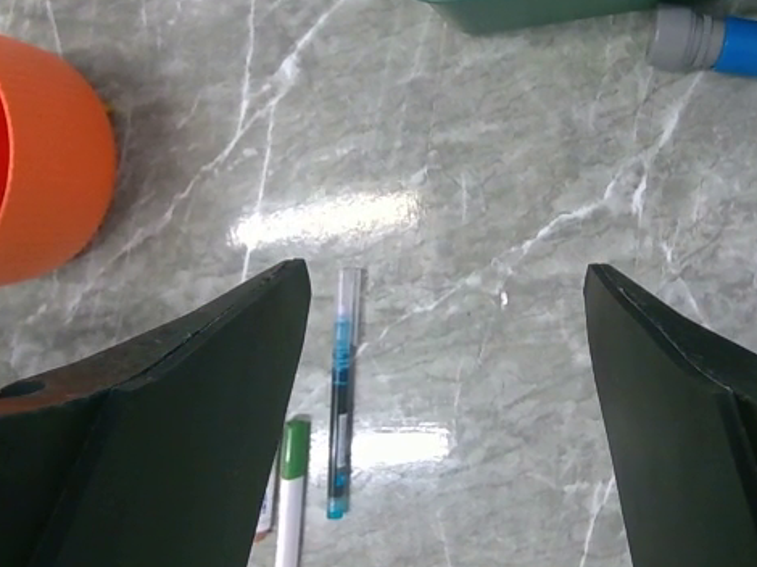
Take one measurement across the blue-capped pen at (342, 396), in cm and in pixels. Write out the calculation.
Actual size ≈ 14.0 cm
Edge pixels: (335, 518), (350, 268)
Apparent size = sqrt((350 - 335)^2 + (518 - 268)^2) = 250 px
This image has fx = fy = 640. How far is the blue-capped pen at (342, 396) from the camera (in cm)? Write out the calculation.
Distance = focal length * actual size / apparent size = 640 * 14.0 / 250 = 35.8 cm
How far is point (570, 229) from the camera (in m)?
0.34
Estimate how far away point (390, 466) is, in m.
0.36
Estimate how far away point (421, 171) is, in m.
0.36
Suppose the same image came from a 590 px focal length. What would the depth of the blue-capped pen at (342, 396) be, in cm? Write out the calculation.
Distance = focal length * actual size / apparent size = 590 * 14.0 / 250 = 33.0 cm
